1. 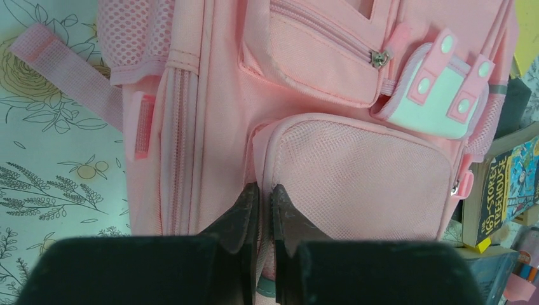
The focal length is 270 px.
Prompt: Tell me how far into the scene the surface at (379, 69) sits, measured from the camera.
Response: 178 millimeters

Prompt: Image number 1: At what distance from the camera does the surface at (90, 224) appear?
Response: 209 millimeters

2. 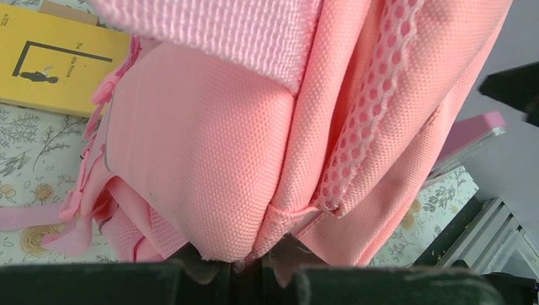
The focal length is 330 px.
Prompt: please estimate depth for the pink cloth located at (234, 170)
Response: 77 millimeters

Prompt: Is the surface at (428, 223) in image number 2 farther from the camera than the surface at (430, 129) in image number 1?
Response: Yes

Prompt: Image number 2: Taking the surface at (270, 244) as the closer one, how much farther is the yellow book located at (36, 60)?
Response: 335 millimeters

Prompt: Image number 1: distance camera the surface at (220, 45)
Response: 129 millimeters

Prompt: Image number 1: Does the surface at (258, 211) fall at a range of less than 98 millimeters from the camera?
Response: No

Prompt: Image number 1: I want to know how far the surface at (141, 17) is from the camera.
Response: 132 millimeters

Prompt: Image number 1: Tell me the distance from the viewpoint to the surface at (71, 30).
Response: 186 millimeters

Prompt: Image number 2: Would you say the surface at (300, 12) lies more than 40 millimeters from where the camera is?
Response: Yes

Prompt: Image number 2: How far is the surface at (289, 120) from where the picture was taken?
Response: 78 millimeters

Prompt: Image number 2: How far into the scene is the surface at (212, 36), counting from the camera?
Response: 61 millimeters

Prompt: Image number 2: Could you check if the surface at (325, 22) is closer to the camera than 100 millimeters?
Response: Yes

